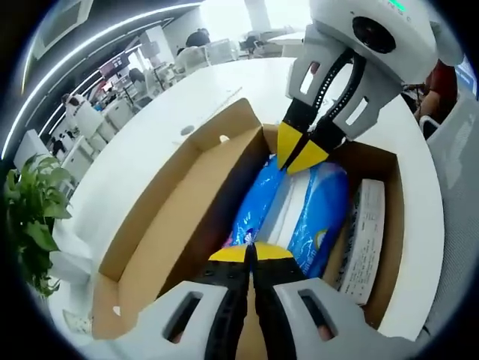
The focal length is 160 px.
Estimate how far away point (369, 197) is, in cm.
11.4
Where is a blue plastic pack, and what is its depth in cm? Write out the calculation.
Position in the image: (255, 206)
Endpoints: (244, 197), (269, 208)
Apparent span = sqrt((269 - 244)^2 + (208 - 197)^2) = 27 px
Actual span: about 2.6 cm
Distance from the camera = focal length * actual span / apparent span = 160 * 2.6 / 27 = 15.4 cm
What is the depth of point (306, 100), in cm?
10.5
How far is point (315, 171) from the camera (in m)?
0.14
